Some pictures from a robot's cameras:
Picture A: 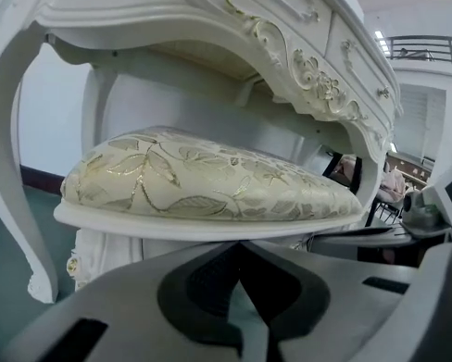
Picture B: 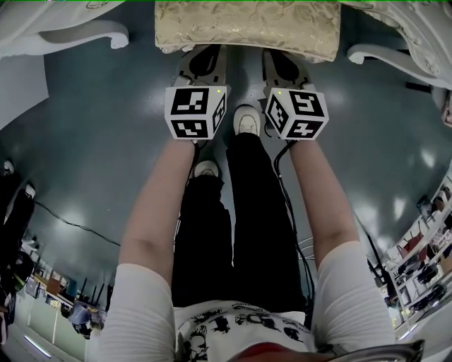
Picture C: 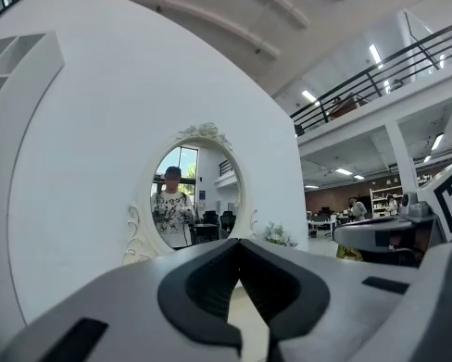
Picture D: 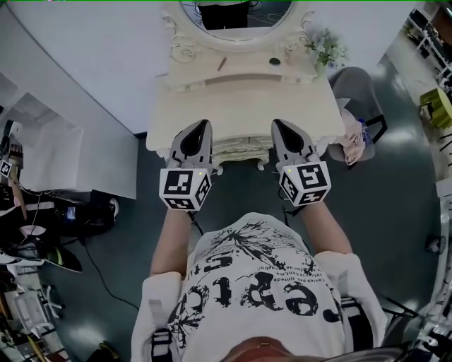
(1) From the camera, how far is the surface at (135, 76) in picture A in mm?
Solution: 334 millimeters
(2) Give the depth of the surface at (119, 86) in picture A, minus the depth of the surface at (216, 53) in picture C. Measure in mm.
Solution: -560 millimeters
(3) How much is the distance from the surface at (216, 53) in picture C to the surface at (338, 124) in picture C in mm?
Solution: 2469 millimeters
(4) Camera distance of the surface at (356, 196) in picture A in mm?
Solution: 401 millimeters
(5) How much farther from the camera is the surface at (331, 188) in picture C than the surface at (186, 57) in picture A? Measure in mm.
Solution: 4660 millimeters
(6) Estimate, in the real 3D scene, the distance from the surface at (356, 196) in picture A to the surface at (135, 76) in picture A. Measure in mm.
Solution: 872 millimeters
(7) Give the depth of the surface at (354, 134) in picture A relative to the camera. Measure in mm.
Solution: 238 millimeters
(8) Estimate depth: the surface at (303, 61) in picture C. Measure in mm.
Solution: 2685 millimeters
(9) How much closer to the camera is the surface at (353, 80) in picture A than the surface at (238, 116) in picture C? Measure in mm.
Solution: 676 millimeters
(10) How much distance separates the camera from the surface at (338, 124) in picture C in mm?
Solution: 2030 millimeters
